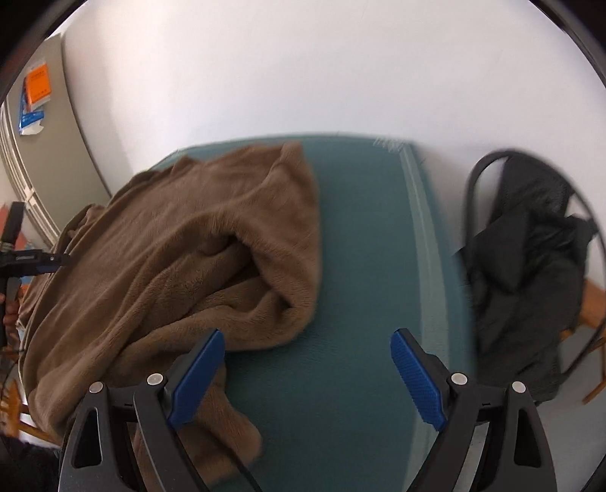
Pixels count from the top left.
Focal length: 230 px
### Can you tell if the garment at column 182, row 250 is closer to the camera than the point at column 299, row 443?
No

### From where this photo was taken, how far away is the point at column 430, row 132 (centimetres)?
41.1 centimetres

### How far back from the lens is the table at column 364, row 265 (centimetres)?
20.8 centimetres

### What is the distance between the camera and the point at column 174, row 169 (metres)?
0.397 metres

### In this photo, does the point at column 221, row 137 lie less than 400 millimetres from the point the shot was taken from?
No

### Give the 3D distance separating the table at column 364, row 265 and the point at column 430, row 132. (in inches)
17.1 inches

